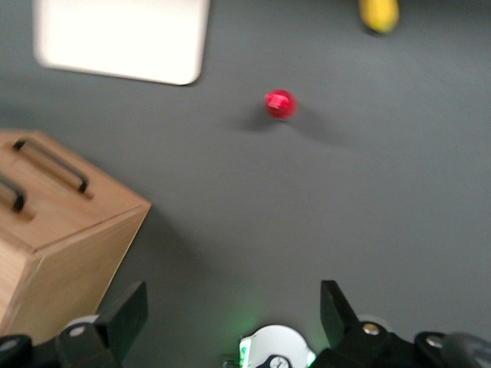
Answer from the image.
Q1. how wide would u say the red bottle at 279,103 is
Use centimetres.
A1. Just about 6.5 cm.

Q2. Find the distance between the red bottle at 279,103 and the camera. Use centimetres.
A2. 55.5 cm or so.

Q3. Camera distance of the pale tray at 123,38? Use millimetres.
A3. Around 642 mm.

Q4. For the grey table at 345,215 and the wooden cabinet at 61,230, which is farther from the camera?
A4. The grey table is the more distant one.

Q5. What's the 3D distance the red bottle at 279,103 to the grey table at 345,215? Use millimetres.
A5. My estimate is 285 mm.

